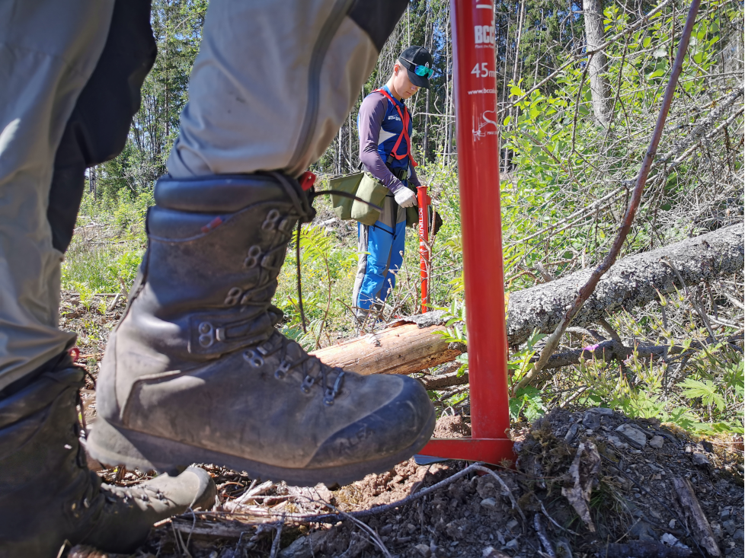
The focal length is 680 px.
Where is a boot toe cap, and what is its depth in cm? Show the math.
Pixel: (382, 430)
Opposite edges: (309, 467), (431, 403)
Size in the image = √((431 - 309)² + (467 - 403)²) = 138 px
Real size ≈ 12.3 cm
Distance from the camera = focal length · real size / size in the image = 680 · 12.3 / 138 = 60.6 cm
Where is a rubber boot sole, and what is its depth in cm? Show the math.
Pixel: (187, 454)
Opposite edges: (86, 447), (418, 451)
Size in the image = √((418 - 86)² + (451 - 447)²) = 332 px
Real size ≈ 30.0 cm
Distance from the camera = focal length · real size / size in the image = 680 · 30.0 / 332 = 61.4 cm
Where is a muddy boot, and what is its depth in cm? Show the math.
Pixel: (237, 352)
Opposite edges: (148, 215), (340, 483)
Size in the image = √((340 - 148)² + (483 - 215)²) = 330 px
Real size ≈ 29.3 cm
Distance from the camera = focal length · real size / size in the image = 680 · 29.3 / 330 = 60.4 cm
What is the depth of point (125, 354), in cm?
61.3
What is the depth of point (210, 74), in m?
0.562
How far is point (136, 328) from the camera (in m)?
0.607
